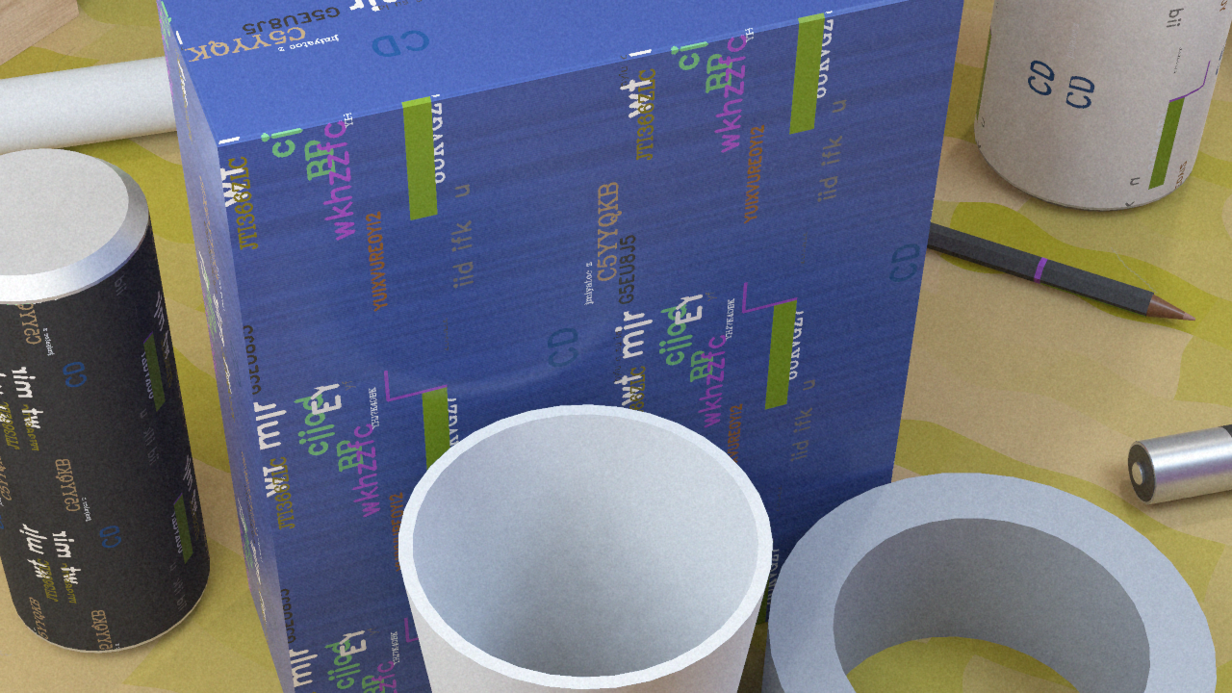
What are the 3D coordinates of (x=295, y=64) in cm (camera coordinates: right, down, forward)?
(-6.4, -5.6, 43.8)

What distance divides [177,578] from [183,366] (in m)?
0.103

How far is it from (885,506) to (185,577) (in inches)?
7.23

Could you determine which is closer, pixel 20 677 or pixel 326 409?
pixel 326 409

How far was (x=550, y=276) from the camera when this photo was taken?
1.557 feet

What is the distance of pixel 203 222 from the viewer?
47.9 centimetres

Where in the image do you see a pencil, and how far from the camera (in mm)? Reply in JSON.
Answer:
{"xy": [1051, 273], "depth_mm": 685}

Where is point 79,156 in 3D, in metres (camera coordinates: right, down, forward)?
(-0.127, -0.045, 0.519)

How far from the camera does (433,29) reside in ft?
1.466

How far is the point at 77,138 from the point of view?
2.366 feet

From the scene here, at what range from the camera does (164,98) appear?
2.364 ft

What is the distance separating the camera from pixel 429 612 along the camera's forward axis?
45.3 centimetres

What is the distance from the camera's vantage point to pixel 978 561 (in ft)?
1.861

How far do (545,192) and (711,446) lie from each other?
7.2 cm

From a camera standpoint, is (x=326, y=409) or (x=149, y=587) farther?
(x=149, y=587)

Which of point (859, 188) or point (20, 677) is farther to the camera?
point (20, 677)

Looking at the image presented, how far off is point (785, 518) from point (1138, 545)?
8.8 cm

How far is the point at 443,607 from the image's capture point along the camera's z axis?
49.6 cm
